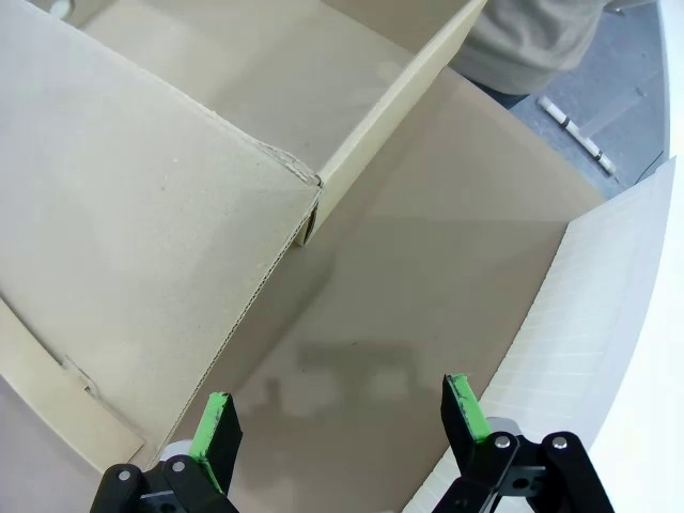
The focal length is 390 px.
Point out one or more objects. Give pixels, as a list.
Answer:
- box (161, 214)

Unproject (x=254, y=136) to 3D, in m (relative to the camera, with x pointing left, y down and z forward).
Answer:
(0.059, -0.097, 0.270)

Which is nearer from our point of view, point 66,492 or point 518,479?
point 518,479

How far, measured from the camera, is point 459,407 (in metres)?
0.11

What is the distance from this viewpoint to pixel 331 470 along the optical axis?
239 mm

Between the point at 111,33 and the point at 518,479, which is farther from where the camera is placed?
the point at 111,33

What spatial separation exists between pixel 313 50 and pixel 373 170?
11.5cm

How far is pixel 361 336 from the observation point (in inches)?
9.92

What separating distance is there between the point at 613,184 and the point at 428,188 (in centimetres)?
118.2

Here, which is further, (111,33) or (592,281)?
(111,33)

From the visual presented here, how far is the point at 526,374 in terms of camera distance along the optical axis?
8.00 inches

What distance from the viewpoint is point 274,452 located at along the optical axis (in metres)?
0.24

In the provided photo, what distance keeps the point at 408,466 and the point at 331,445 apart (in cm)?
5.5

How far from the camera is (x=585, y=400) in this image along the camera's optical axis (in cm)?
13.6

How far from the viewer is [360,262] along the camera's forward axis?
0.26 meters

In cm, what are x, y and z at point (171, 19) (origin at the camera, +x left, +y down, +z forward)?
(15.1, -22.9, 28.6)

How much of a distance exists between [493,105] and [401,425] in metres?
0.25

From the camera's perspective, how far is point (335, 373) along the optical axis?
0.816 ft
